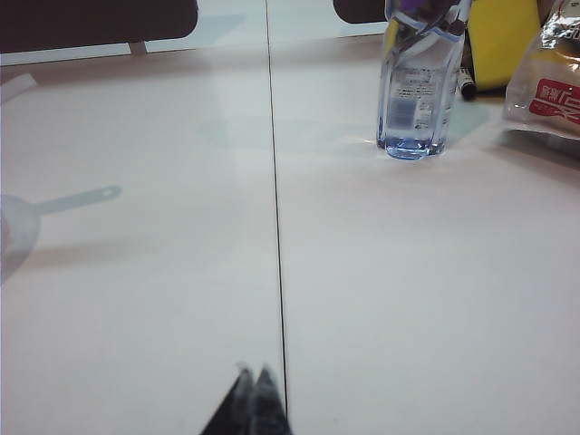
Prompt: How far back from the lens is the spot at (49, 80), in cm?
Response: 58.0

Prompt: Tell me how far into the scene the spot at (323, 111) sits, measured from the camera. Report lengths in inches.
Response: 17.5

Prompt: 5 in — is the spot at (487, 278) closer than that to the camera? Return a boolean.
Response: False

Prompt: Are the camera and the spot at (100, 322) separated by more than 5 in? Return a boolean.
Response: True

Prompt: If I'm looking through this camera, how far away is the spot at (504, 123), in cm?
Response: 35.9

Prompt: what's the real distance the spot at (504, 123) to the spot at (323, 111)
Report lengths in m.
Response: 0.177

